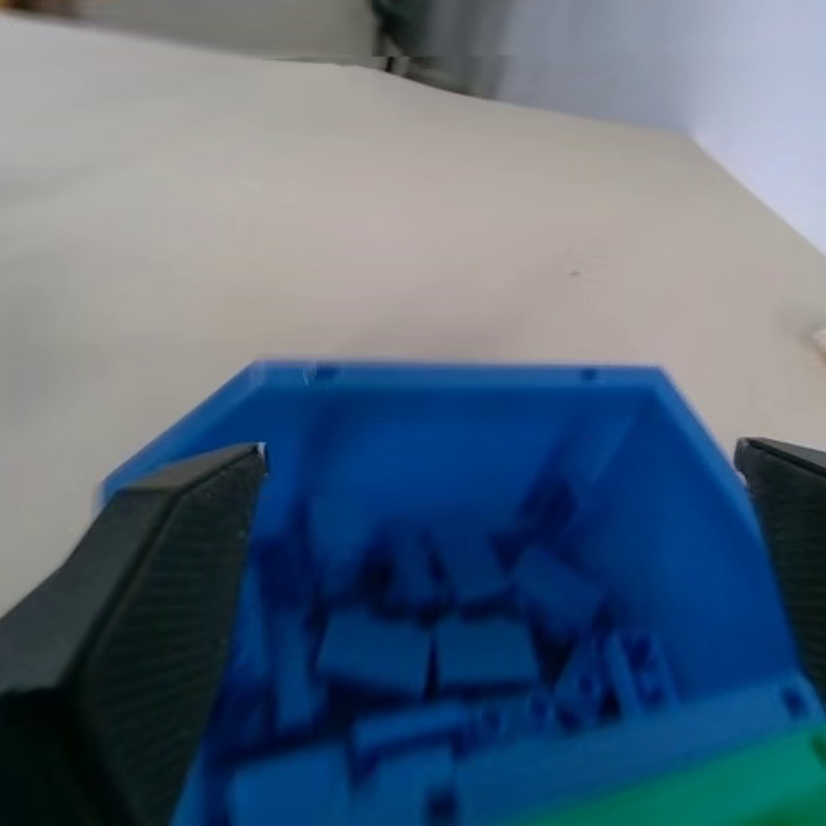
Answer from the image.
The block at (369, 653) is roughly 0.020 meters across.
